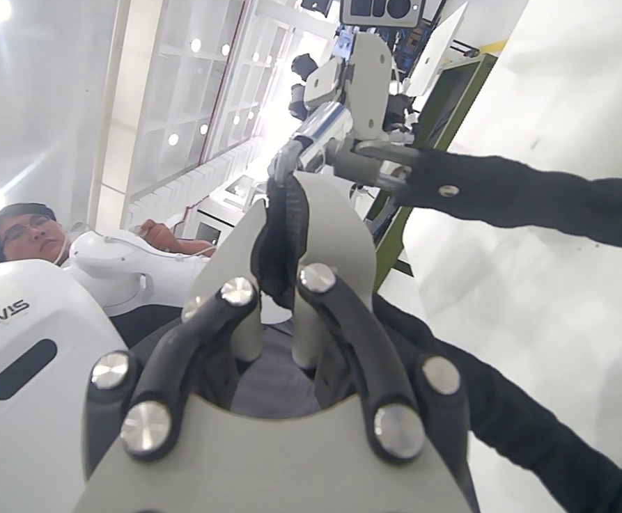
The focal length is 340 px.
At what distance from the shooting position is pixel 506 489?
262mm

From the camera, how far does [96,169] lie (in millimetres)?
4305

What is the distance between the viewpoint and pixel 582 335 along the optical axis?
0.813 feet

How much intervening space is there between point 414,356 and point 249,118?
7127 mm

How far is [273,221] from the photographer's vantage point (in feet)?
0.391

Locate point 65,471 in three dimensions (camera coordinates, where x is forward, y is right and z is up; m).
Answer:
(0.300, -0.223, -0.199)

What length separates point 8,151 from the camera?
318.3cm

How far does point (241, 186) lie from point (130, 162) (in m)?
2.292

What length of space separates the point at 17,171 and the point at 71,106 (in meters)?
1.022

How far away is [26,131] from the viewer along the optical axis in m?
3.269

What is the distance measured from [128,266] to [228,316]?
49.8cm

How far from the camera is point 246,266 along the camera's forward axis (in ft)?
0.326

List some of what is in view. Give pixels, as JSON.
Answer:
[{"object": "lock", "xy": [314, 129]}]

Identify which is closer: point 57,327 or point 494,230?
point 57,327

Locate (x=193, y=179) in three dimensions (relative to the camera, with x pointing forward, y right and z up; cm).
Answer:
(599.0, -219.4, 141.3)

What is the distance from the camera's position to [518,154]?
36.8cm

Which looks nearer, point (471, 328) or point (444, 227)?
point (471, 328)

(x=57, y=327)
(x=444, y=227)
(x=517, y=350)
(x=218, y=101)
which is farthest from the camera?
(x=218, y=101)
